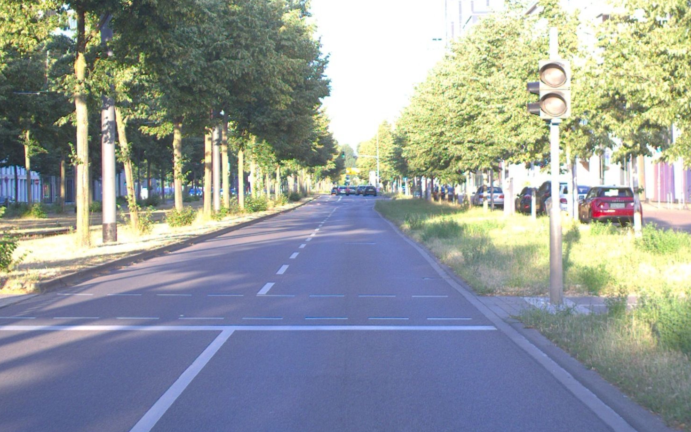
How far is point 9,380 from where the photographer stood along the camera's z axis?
501 inches

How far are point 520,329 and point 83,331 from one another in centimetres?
467

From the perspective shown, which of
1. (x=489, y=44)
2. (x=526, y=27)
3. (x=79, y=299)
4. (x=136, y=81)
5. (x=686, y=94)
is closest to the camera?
(x=79, y=299)

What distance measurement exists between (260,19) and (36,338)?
37.9m

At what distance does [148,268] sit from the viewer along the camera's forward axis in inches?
1176

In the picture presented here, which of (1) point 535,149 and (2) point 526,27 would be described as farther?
(2) point 526,27

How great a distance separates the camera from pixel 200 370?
1334 centimetres

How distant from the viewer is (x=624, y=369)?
12.6 m

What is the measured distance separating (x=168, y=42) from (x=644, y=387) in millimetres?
23615

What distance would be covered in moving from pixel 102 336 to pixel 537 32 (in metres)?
39.8

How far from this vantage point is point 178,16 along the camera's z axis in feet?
111

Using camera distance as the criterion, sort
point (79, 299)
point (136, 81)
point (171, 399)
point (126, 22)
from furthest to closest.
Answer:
point (136, 81) > point (126, 22) > point (79, 299) > point (171, 399)

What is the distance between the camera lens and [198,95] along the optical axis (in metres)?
52.7

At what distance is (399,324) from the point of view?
59.2 ft

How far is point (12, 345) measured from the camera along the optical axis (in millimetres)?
15535

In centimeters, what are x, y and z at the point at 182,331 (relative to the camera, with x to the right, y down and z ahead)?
(-172, 121, 1709)

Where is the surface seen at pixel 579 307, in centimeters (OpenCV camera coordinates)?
(297, 115, 2039)

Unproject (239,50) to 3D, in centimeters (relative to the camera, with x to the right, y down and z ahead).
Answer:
(-355, -550, 5378)

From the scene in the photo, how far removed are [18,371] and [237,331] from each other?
4023mm

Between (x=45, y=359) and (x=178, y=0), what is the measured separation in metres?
20.7

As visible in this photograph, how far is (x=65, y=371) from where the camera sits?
1351cm

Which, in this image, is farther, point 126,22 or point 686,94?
point 126,22

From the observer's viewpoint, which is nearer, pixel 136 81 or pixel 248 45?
pixel 136 81
